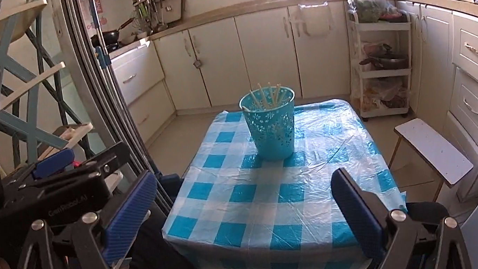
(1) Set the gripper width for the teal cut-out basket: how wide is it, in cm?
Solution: Maybe 11.2 cm.
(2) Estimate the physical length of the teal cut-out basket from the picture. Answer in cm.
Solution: close to 18.9 cm
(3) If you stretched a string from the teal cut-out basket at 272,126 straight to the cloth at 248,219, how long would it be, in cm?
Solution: Looks like 21.1 cm.
